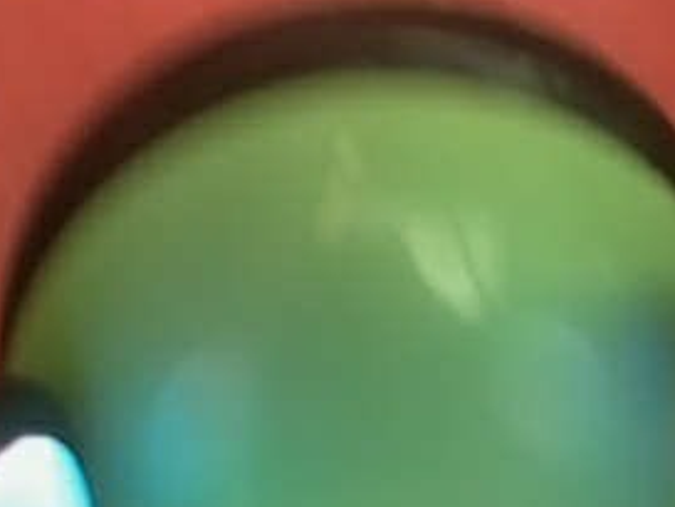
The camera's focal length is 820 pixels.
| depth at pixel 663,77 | 0.11 metres. |
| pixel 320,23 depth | 0.10 metres. |
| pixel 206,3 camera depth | 0.10 metres. |
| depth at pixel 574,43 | 0.11 metres. |
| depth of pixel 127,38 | 0.10 metres. |
